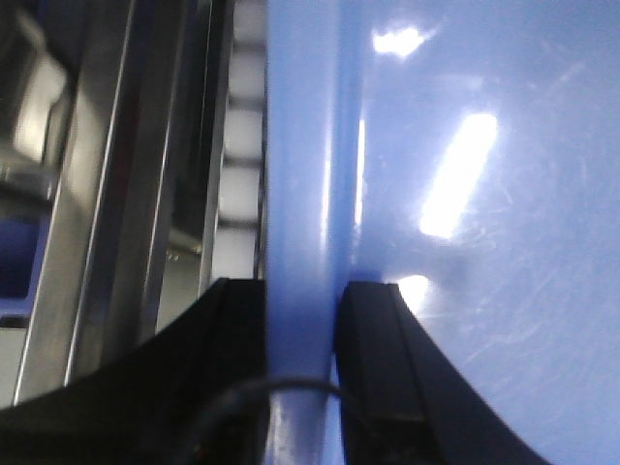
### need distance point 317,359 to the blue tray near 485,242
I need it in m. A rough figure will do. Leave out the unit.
0.07

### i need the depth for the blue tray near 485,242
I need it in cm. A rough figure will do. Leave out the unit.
14

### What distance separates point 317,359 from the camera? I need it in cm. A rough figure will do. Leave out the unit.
10

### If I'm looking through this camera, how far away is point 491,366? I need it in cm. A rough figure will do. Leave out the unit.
16

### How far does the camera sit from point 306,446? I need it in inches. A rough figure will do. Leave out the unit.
4

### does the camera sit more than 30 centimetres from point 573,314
No.

